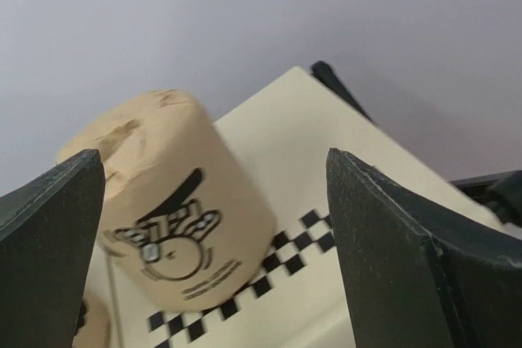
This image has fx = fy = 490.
* **left/right shift for the checkered strip at (315, 237):** 64 millimeters to the right.
* **approach-axis distance from the gripper tips to the brown kraft paper towel roll at (185, 232):** 35 millimeters.
* **the checkered strip at (315, 237) forward offset from the fingertips along the approach axis:** 48 millimeters.
* **required lateral move for the brown kraft paper towel roll at (185, 232):** Left.
